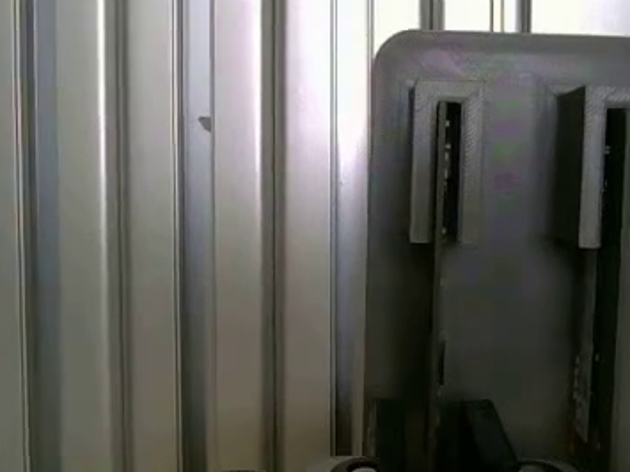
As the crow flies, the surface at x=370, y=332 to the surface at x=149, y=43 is 3.6 inches.
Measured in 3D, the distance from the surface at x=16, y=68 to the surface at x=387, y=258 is 4.2 inches.
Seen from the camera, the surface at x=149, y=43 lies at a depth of 7.1 inches.
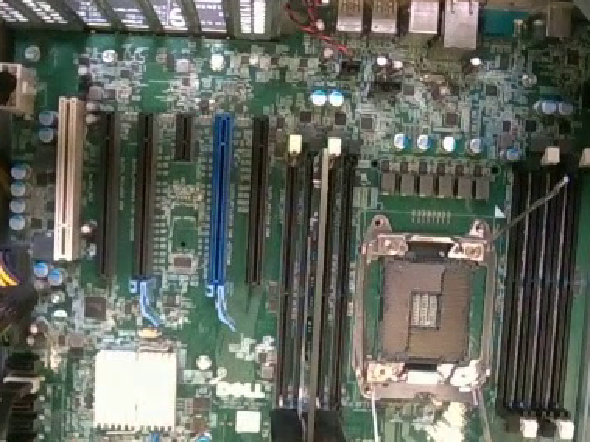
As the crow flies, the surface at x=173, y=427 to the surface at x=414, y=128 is 8.3 inches.
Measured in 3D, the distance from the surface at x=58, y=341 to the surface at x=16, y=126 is 4.7 inches.
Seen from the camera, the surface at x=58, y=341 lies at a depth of 13.0 inches.
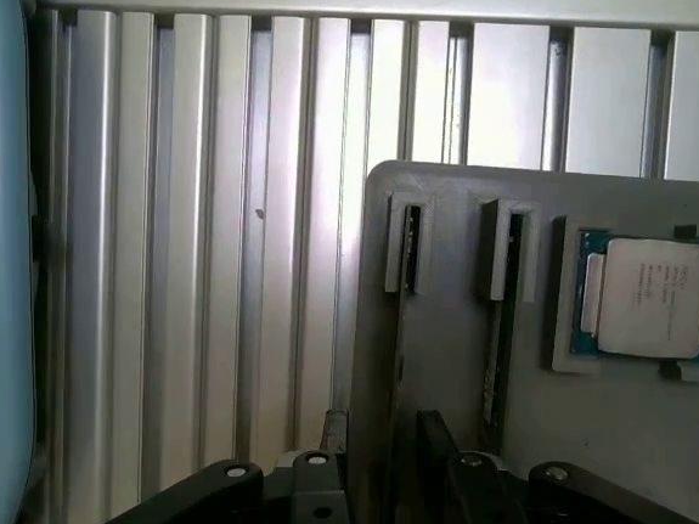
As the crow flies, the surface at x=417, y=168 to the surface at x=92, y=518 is 7.9 inches.
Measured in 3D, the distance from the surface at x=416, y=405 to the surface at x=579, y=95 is 5.5 inches.
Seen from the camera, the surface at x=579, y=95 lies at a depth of 7.6 inches.
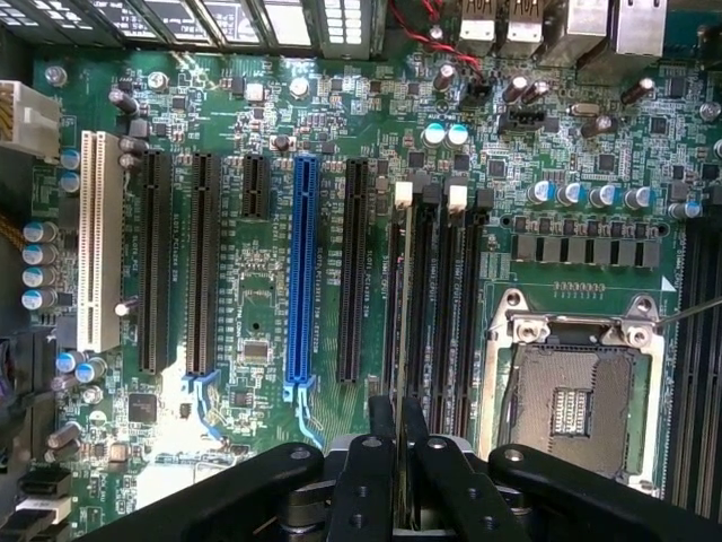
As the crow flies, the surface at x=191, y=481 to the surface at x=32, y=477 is 2.6 inches.
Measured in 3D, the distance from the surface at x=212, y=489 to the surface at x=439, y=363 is 4.6 inches.
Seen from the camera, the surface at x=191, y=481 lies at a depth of 7.3 inches.
